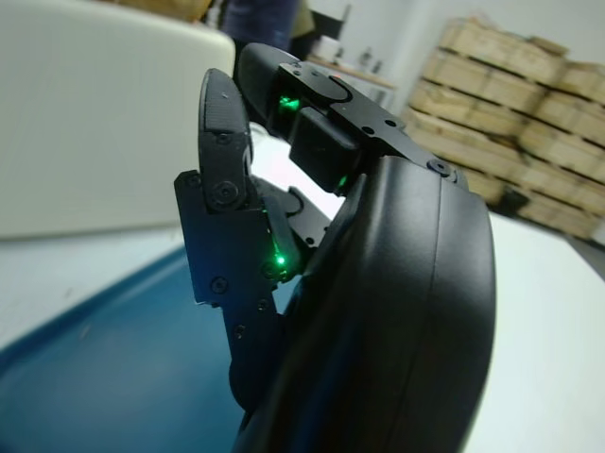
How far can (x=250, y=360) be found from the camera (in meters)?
0.072

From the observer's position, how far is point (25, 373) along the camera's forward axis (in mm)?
151

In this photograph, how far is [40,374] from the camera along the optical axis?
15.4cm

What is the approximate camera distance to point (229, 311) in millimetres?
73

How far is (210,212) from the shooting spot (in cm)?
7.5
